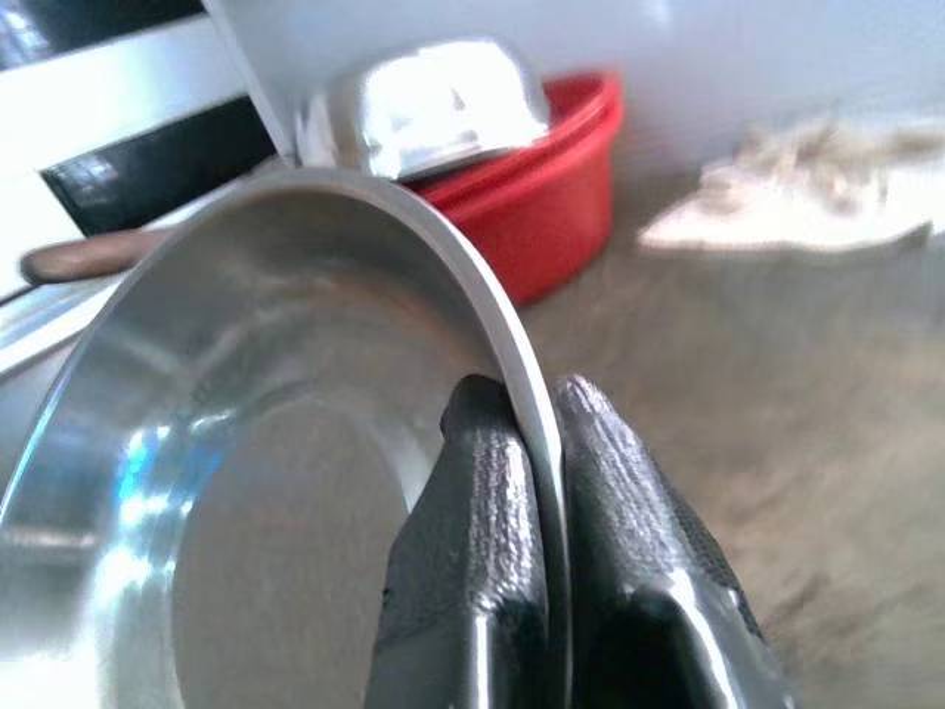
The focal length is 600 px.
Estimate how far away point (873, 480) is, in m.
0.208
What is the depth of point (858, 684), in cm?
15.8
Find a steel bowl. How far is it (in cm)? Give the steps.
Location: (428, 110)
Edge pixels: (297, 149), (537, 76)
Span in the image = √((537 - 297)² + (149 - 76)²) = 251 px
Actual span ≈ 17.7 cm
Distance = focal length · actual span / span in the image = 600 · 17.7 / 251 = 42.3 cm
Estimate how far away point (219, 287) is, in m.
0.160
